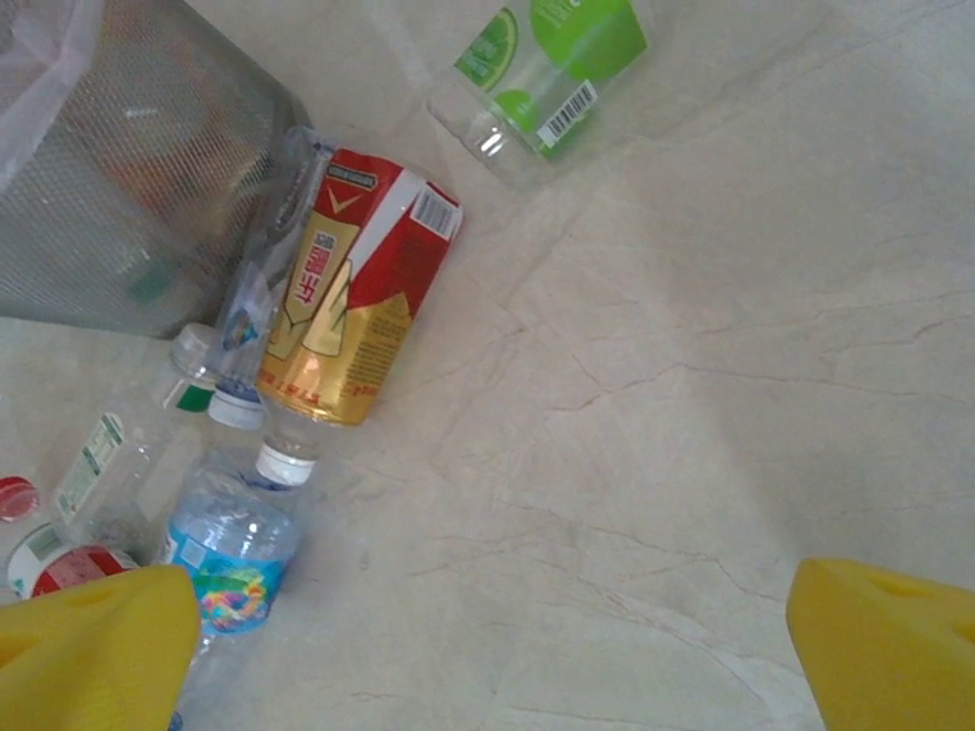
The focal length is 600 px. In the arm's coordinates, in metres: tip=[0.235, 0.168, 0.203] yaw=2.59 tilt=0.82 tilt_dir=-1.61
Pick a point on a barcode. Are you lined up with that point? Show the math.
Barcode: at (567, 111)
Going straight down, the gripper lands at: (694, 536)
Error right in the image ≈ -0.036 m
Error up in the image ≈ 0.202 m
Image right, in the arm's axes = (cos(yaw), sin(yaw)) = (cos(2.59), sin(2.59)) = (-0.852, 0.524)
Image up, in the arm's axes = (-sin(yaw), cos(yaw)) = (-0.524, -0.852)
Move = error right × image right + error up × image up = -0.036 × (-0.852, 0.524) + 0.202 × (-0.524, -0.852) = (-0.075, -0.191) m
Goal = tip + move = (0.235, 0.168) + (-0.075, -0.191) = (0.160, -0.023) m
Distance to move = √((-0.075)² + (-0.191)²) = 0.205 m
Lined up (within 0.02 m)? 0.205 ≥ 0.02, so no
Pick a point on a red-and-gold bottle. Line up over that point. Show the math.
Red-and-gold bottle: at (358, 288)
Going straight down, the gripper lands at: (694, 536)
Error right in the image ≈ -0.140 m
Error up in the image ≈ 0.121 m
Image right, in the arm's axes = (cos(yaw), sin(yaw)) = (cos(2.59), sin(2.59)) = (-0.852, 0.524)
Image up, in the arm's axes = (-sin(yaw), cos(yaw)) = (-0.524, -0.852)
Move = error right × image right + error up × image up = -0.140 × (-0.852, 0.524) + 0.121 × (-0.524, -0.852) = (0.056, -0.176) m
Goal = tip + move = (0.235, 0.168) + (0.056, -0.176) = (0.291, -0.008) m
Distance to move = √(0.056² + (-0.176)²) = 0.185 m
Already lined up (within 0.02 m)? 0.185 ≥ 0.02, so no
